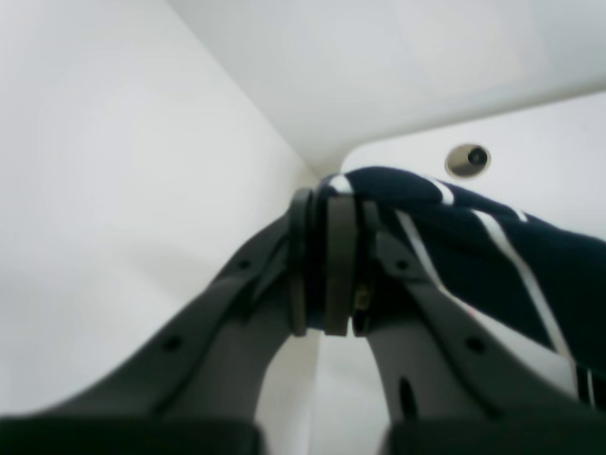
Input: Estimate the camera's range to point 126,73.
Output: 47.2cm
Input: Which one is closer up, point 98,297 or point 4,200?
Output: point 4,200
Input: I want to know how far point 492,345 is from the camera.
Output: 6.1cm
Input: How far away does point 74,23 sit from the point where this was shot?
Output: 42.7cm
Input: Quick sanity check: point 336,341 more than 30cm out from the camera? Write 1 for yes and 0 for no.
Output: 1
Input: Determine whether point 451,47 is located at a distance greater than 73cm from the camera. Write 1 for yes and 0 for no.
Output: 0
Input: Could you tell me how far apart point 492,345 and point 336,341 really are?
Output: 47.3cm
